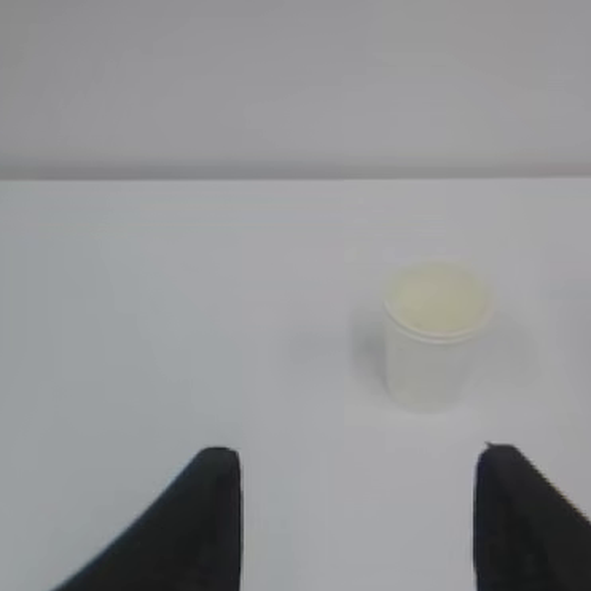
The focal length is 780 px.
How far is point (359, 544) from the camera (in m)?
0.450
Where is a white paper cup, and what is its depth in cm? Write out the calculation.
Position in the image: (437, 305)
Opposite edges: (438, 263), (438, 410)
Apparent size = 410 − 263 = 147 px
Actual size ≈ 9.9 cm
Depth = focal length × actual size / apparent size = 780 × 9.9 / 147 = 52.5 cm
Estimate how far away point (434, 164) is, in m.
0.778
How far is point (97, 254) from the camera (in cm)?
63.6
